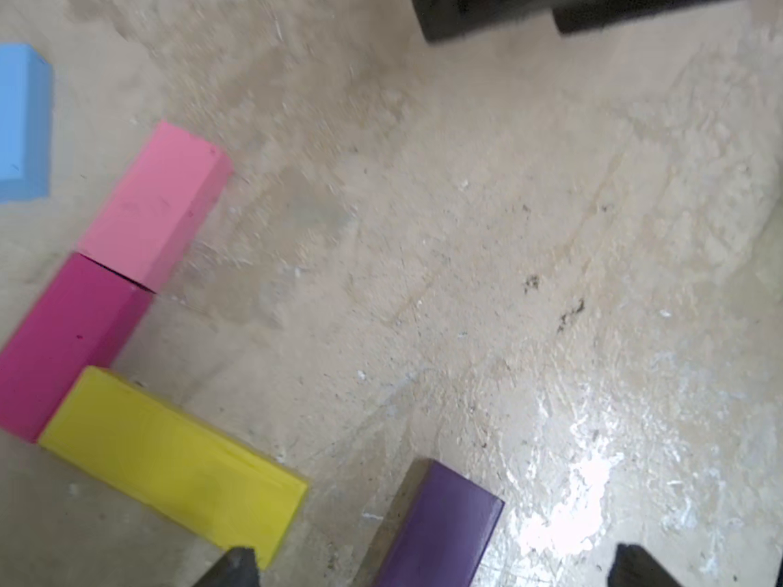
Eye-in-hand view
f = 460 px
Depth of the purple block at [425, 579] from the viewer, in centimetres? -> The purple block at [425, 579] sits about 15.5cm away.
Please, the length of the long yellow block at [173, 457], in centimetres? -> Roughly 9.0cm.
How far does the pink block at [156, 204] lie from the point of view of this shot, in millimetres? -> About 179mm from the camera.
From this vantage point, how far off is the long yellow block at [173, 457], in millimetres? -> Looks like 159mm.
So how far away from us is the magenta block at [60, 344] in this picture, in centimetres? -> Maybe 16.4cm.
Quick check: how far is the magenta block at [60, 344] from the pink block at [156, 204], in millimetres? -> ~58mm
